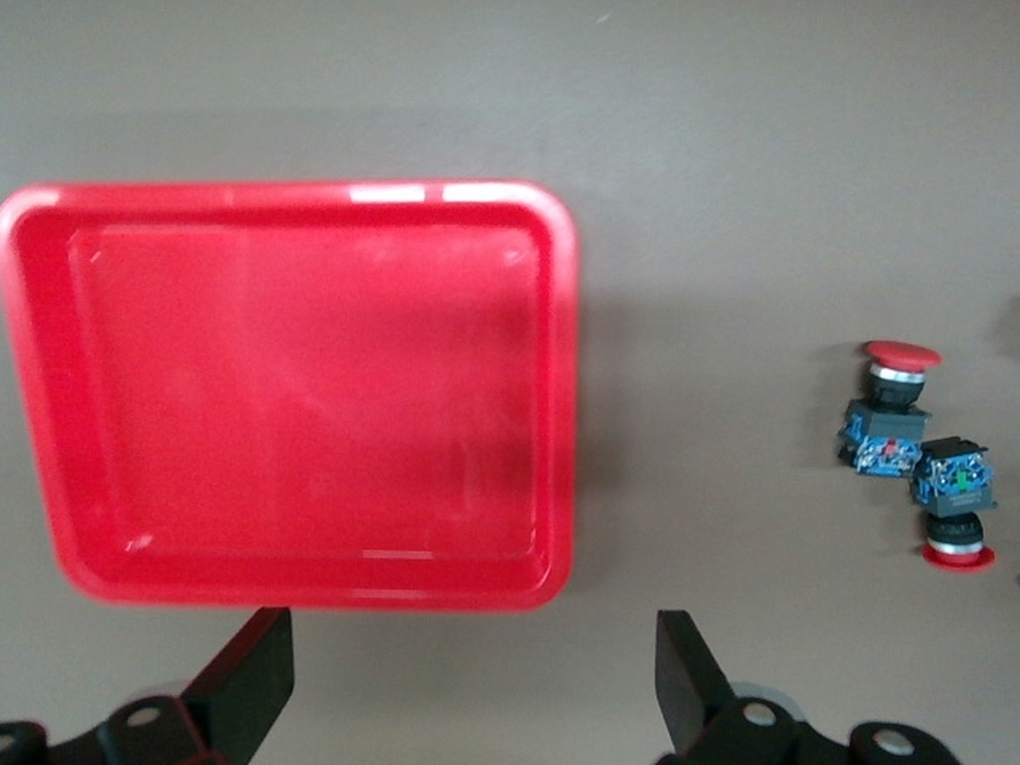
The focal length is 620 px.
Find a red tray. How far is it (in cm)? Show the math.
Pixel: (289, 209)
Endpoints: (23, 396), (576, 396)
Span in the image = 576 − 23 = 553 px
Physical span ≈ 33.0 cm
Distance from the camera = focal length × physical span / span in the image = 620 × 33.0 / 553 = 37.0 cm
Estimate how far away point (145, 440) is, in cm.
40.6
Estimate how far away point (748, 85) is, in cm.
34.6
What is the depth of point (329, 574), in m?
0.409
